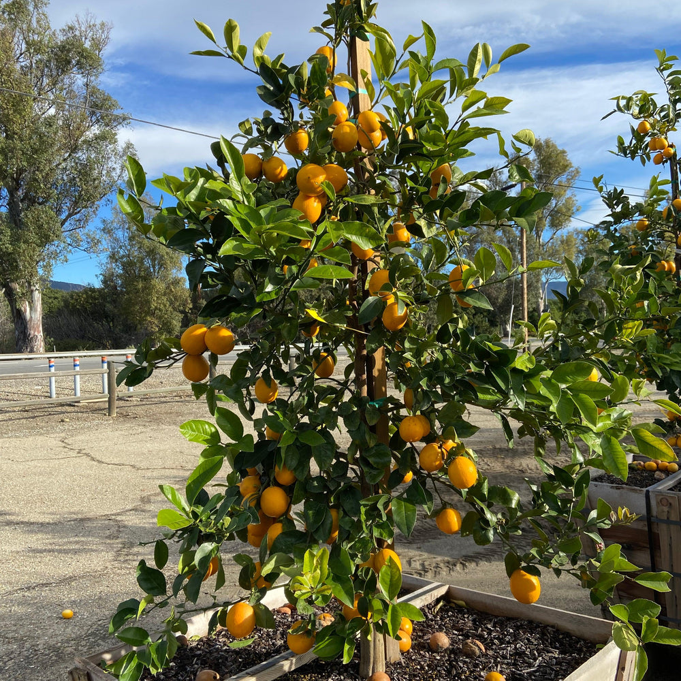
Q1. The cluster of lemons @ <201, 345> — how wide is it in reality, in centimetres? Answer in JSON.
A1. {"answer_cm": 10.5}

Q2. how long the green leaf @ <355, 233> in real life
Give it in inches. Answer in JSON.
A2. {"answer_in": 5.0}

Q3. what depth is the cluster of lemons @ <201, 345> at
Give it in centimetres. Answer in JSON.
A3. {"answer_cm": 205.1}

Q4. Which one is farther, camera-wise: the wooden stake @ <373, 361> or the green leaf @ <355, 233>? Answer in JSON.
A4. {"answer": "wooden stake"}

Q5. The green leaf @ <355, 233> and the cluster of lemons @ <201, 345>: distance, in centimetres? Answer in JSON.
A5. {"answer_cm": 42.3}

